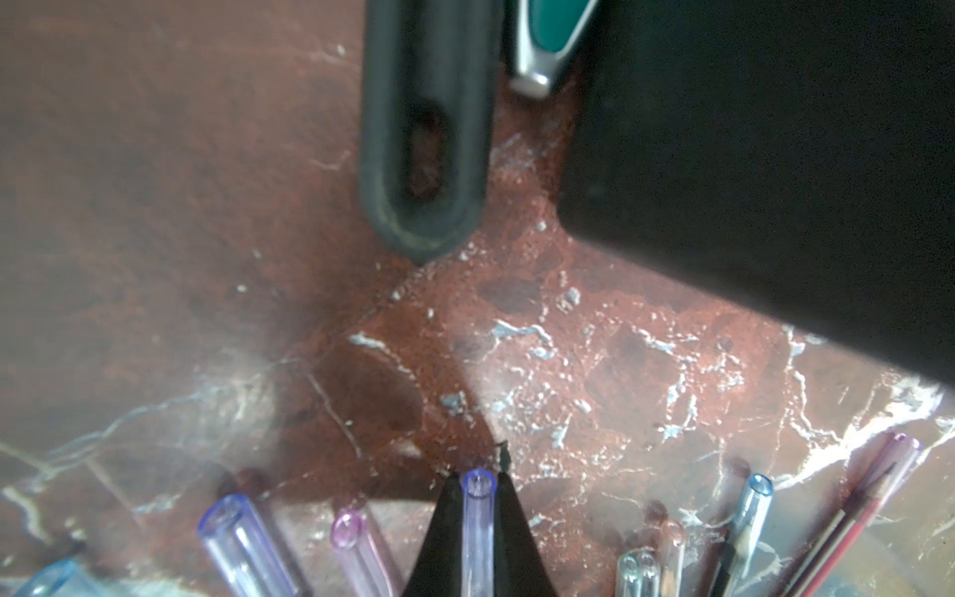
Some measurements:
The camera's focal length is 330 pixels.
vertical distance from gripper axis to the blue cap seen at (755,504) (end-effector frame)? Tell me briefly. Target offset 5 centimetres down.
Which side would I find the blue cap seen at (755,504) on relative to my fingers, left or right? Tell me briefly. From what I can see, right.
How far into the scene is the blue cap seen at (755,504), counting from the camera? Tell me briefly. Somewhere near 14 centimetres.
